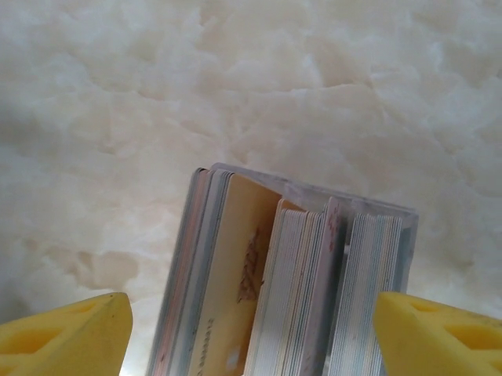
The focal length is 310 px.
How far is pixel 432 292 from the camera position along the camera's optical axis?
187 millimetres

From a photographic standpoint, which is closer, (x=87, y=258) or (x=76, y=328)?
(x=76, y=328)

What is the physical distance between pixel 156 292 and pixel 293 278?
10.2cm

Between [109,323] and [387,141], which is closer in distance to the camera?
[109,323]

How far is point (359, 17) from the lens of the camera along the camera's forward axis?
211 millimetres

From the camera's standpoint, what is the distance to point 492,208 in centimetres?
19.3

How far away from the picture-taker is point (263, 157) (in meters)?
0.199

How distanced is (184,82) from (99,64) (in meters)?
0.061

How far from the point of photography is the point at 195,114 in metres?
0.203

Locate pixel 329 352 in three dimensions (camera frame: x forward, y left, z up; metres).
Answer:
(0.135, -0.035, -0.071)

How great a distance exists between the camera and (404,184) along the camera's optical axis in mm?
195

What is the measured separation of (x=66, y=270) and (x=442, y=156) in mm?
249

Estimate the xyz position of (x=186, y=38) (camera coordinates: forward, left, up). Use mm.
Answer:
(210, 44, 105)

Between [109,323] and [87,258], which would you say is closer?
[109,323]

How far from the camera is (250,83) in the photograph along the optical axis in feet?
0.674

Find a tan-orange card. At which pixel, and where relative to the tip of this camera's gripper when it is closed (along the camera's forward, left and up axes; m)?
(228, 274), offset (0.031, 0.010, 0.002)

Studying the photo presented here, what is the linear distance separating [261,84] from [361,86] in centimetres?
6.7

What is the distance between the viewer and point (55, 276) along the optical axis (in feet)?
0.625

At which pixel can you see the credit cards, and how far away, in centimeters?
(266, 290), 12.4 centimeters
